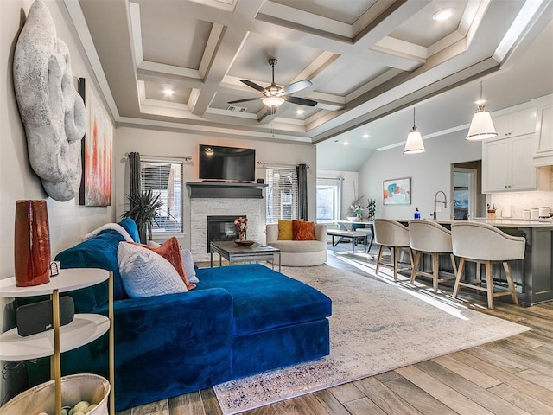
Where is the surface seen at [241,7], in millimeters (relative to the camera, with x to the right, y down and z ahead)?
(-300, -1715, 2549)

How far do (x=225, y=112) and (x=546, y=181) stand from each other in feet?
18.9

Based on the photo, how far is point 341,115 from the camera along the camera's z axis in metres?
5.25

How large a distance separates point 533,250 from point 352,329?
2.39m

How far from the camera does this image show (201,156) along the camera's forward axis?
6.08 meters

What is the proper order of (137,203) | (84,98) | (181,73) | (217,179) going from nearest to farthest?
(84,98) < (181,73) < (137,203) < (217,179)

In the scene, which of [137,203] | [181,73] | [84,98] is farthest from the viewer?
[137,203]

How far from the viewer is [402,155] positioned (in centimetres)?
830

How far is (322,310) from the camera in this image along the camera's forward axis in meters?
2.15

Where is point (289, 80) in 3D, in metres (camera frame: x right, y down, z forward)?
(0.19, -1.90, 4.47)

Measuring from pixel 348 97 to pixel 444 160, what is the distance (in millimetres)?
3556

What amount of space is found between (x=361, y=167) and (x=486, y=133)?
6306 millimetres

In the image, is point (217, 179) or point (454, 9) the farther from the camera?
point (217, 179)

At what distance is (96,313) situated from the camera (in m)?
1.54

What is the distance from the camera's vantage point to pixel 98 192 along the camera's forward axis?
335 cm

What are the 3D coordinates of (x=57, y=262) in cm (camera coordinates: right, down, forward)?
(-98, 24, 133)

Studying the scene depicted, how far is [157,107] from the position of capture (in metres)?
5.29

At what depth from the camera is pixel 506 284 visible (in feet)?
12.6

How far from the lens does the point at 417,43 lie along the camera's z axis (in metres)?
3.44

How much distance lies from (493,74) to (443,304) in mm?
2766

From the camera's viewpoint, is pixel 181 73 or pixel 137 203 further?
pixel 137 203

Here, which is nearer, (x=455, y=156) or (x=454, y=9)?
(x=454, y=9)

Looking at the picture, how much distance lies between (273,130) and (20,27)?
5.00m
